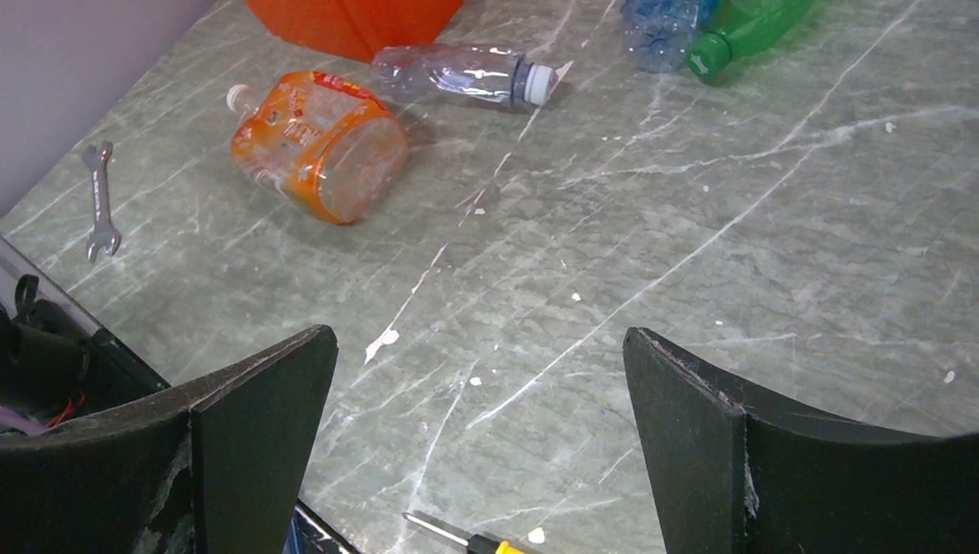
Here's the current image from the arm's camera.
1. If the camera's axes are x right, y down, z forward, what are the coordinates of the orange-labelled bottle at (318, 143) relative to the camera, in inches?
(-5.7, -4.1, 15.7)
